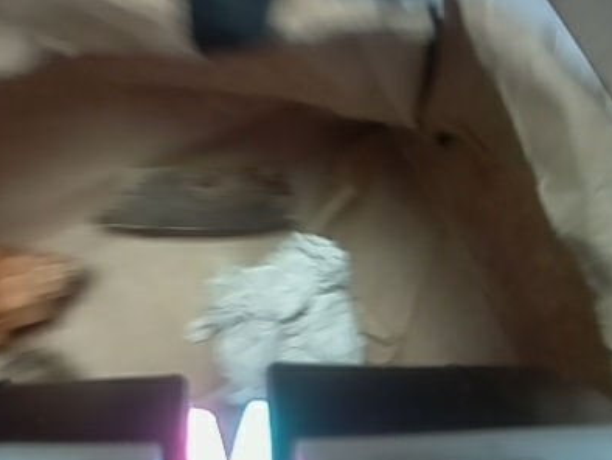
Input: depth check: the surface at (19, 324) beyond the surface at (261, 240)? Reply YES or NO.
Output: NO
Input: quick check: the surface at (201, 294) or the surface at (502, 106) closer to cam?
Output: the surface at (502, 106)
